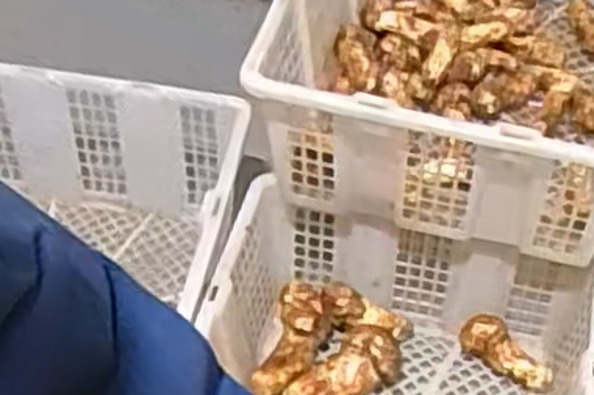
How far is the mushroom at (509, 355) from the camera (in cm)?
100.3
